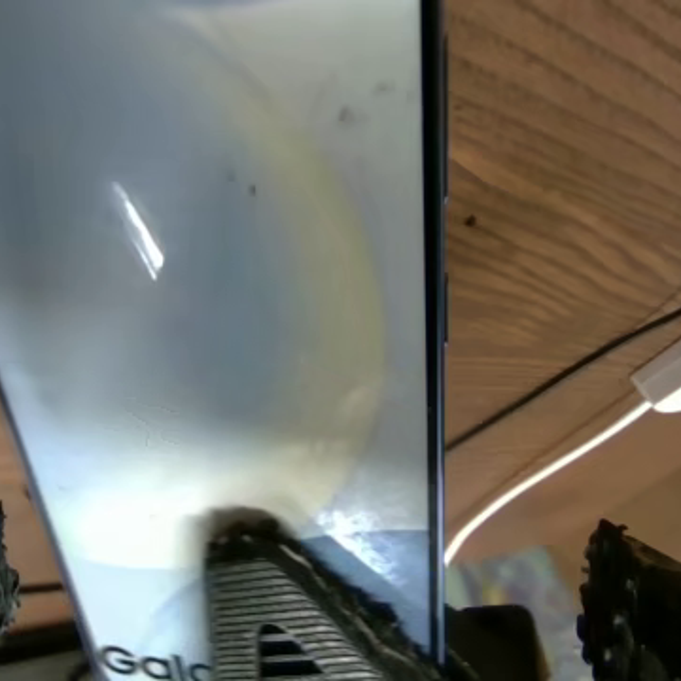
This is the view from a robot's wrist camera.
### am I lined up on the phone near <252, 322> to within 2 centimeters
No.

